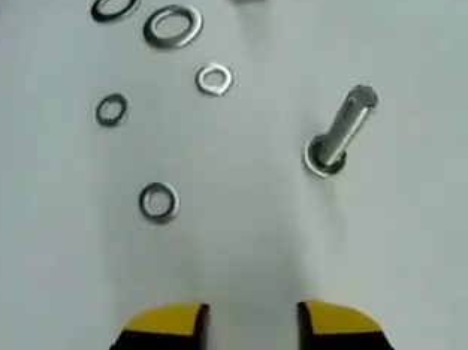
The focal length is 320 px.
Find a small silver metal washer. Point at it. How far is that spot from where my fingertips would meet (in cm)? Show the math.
Where the fingertips would meet: at (250, 310), depth ≈ 12.5 cm
Small silver metal washer: at (157, 189), depth ≈ 14.3 cm
Forward = object depth - fingertip depth = 14.3 - 12.5 = 1.8 cm
Right of the fingertips ≈ -4.2 cm
Down from the fingertips ≈ -5.1 cm
Total distance = sqrt(forward^2 + right^2 + down^2) = sqrt(1.8^2 + (-4.2)^2 + (-5.1)^2) = 6.8 cm
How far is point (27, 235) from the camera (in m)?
0.136
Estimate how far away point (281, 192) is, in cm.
14.2
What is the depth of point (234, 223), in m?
0.138
